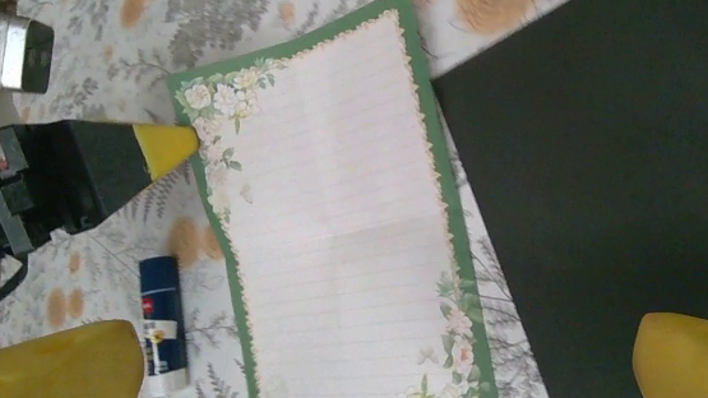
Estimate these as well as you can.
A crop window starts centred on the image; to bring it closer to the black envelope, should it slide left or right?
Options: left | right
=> right
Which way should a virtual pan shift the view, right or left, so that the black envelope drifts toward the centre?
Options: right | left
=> right
